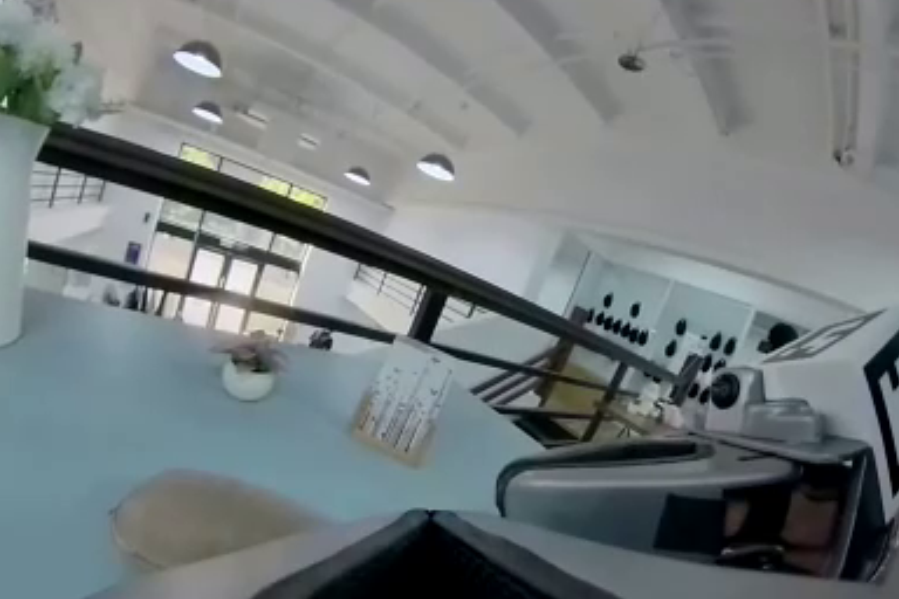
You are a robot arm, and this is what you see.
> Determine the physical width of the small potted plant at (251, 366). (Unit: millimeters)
I'd estimate 74 mm.
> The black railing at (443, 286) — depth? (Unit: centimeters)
It's 90.1 cm away.
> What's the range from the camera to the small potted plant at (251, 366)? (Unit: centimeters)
Estimated at 37.4 cm.
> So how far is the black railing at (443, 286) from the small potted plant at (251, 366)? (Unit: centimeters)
Roughly 60.1 cm in a straight line.
